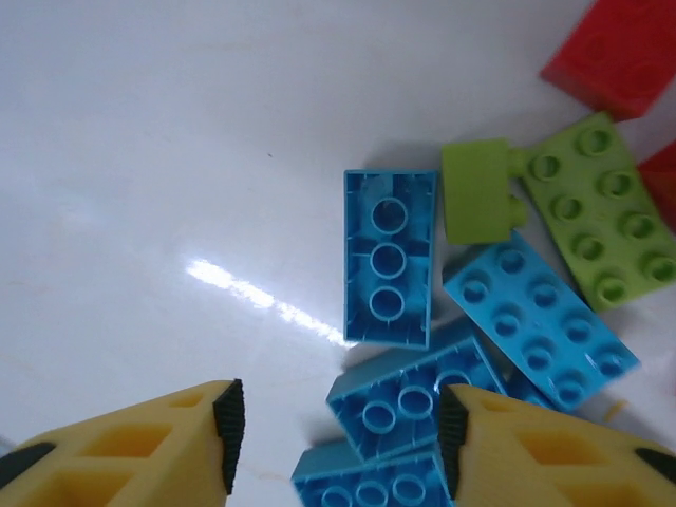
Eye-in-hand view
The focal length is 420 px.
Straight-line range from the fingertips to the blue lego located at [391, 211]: 3 inches.
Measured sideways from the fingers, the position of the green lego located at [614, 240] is 4 inches to the right.
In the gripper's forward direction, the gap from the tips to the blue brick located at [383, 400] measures 2 inches.
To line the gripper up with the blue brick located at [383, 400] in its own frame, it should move 1 inch to the right and 2 inches down.
